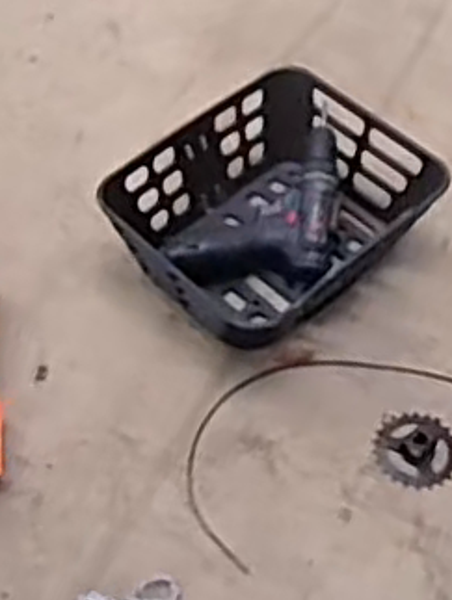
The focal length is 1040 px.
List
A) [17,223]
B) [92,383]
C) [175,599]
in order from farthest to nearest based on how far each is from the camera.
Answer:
[17,223] → [92,383] → [175,599]

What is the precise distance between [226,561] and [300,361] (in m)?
0.247

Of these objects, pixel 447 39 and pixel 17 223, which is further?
pixel 447 39

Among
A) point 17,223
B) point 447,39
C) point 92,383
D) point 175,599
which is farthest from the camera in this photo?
point 447,39

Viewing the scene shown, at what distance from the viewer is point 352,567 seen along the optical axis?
1003 mm

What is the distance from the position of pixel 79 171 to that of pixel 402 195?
1.300ft

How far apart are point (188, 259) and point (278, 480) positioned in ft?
0.889

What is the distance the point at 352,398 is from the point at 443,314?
157 millimetres

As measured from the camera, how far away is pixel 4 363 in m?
1.118

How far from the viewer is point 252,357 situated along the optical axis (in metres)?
1.138

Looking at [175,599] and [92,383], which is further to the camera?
[92,383]

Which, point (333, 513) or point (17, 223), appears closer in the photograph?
point (333, 513)

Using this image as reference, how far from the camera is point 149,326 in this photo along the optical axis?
1.174 m

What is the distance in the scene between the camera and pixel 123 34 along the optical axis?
4.772ft

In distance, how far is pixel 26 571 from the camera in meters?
0.987

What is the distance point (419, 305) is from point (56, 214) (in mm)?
442

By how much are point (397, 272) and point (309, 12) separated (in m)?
0.471

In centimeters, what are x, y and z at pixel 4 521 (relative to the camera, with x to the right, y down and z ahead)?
(-22.1, 22.1, 101.7)

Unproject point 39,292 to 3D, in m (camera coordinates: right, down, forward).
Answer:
(-0.214, -0.008, 1.187)

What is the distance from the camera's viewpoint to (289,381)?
1122 millimetres

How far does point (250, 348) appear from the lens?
114.2 cm

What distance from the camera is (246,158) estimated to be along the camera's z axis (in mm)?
1278

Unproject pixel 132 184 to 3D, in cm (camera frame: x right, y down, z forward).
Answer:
(-10.5, -12.9, 116.9)
